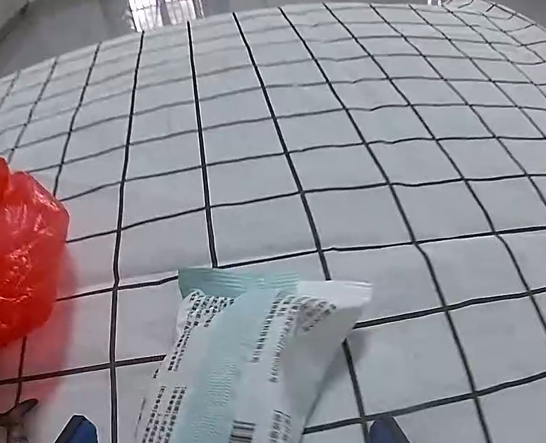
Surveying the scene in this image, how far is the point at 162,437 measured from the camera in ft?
0.368

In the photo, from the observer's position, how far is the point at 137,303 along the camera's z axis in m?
0.182

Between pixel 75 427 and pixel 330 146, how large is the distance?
20.3cm

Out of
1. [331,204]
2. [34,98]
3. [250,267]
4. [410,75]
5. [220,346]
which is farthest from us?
[34,98]

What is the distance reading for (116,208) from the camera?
0.226 m

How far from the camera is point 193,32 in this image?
397 millimetres

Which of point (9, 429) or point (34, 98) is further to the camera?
point (34, 98)

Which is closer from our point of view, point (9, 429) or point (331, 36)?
point (9, 429)

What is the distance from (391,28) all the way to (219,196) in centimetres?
27.6

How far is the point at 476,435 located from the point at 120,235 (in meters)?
0.187

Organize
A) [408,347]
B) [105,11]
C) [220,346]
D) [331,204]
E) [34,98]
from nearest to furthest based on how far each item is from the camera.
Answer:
1. [220,346]
2. [408,347]
3. [331,204]
4. [34,98]
5. [105,11]

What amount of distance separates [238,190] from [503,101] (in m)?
0.222

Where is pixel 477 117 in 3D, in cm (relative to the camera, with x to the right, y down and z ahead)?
(14.2, -7.9, 27.4)

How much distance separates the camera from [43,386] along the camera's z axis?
0.512ft

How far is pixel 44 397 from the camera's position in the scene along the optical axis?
15.3 centimetres

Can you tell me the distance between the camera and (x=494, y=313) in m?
0.170

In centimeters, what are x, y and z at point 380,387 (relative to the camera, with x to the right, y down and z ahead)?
(4.2, 6.1, 15.1)

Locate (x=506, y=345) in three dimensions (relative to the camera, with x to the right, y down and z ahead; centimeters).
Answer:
(10.0, 4.7, 15.9)

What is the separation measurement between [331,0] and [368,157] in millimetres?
1874

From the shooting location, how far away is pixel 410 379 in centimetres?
15.2

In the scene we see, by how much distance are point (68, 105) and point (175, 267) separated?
0.214 meters

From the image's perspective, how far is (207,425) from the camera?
0.112 metres

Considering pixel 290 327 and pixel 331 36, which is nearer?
pixel 290 327
